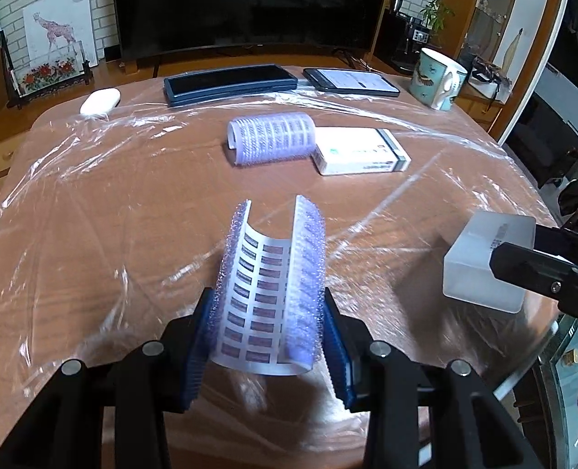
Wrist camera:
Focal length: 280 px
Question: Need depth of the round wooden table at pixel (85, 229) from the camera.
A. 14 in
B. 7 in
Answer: B

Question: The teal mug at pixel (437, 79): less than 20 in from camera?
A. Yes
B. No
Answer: A

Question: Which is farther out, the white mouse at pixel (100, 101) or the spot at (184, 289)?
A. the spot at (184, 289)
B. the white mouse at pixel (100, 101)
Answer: B

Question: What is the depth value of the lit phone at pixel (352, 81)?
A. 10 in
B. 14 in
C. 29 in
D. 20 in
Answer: B

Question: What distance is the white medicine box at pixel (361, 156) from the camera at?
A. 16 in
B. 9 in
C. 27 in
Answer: B

